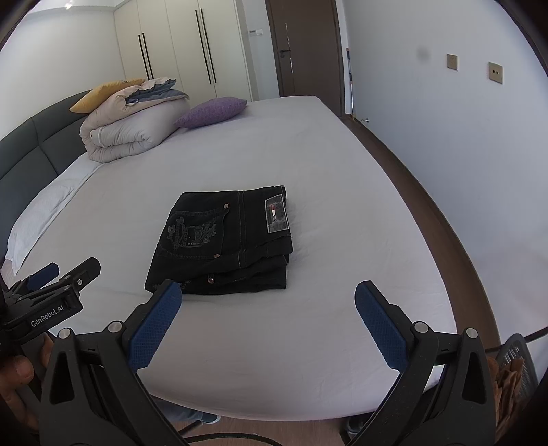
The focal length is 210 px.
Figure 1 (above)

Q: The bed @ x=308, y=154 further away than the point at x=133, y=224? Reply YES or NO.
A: YES
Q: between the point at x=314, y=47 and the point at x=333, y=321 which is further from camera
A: the point at x=314, y=47
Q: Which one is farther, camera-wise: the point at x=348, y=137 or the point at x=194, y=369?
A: the point at x=348, y=137
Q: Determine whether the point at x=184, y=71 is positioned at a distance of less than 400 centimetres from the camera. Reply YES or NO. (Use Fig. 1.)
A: YES
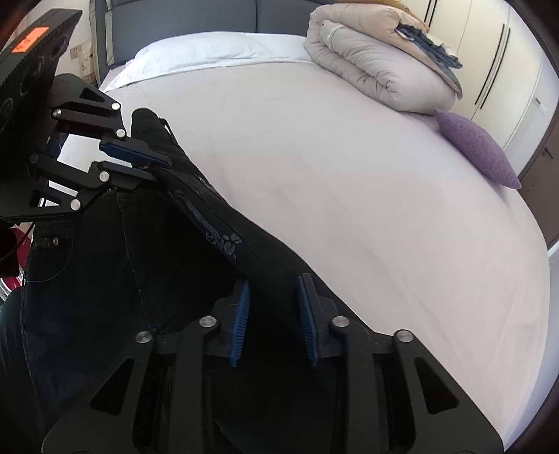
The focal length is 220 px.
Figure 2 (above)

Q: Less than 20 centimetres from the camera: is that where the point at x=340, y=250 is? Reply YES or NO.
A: NO
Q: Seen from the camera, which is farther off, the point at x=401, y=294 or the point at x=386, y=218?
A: the point at x=386, y=218
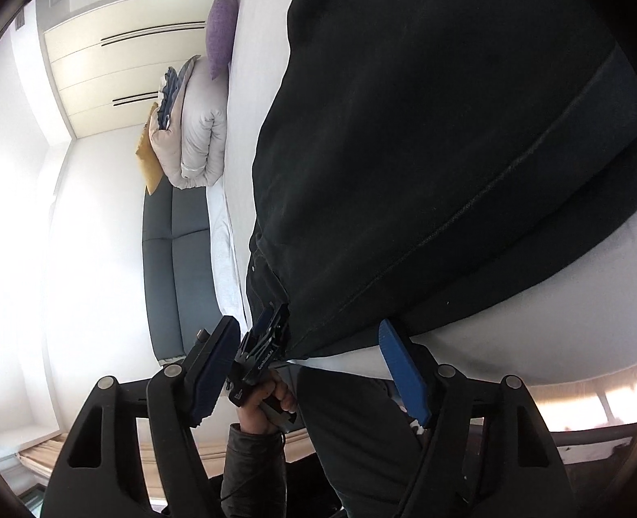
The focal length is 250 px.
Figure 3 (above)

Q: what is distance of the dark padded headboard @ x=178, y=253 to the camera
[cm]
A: roughly 173.1 centimetres
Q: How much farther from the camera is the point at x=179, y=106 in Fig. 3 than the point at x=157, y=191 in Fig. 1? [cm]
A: 31.8 centimetres
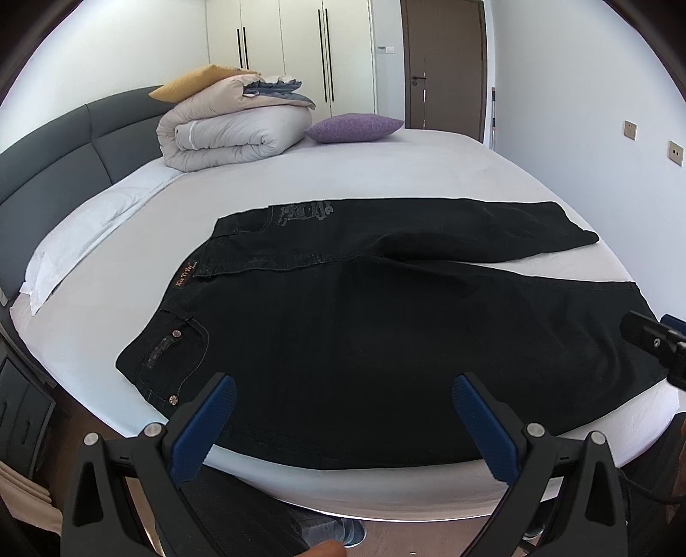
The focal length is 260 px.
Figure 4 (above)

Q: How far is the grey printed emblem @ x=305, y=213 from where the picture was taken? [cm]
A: roughly 45.5 centimetres
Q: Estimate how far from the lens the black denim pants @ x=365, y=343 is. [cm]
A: roughly 24.0 centimetres
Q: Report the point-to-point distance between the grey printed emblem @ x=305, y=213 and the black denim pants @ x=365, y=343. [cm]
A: roughly 30.1 centimetres
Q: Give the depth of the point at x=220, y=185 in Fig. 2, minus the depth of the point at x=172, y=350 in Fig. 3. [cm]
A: -113.6 centimetres
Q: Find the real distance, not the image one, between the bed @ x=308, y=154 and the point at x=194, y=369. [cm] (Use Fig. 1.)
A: roughly 61.4 centimetres
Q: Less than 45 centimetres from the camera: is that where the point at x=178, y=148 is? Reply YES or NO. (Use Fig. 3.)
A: NO
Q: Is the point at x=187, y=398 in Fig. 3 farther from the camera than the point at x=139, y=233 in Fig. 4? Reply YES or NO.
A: NO
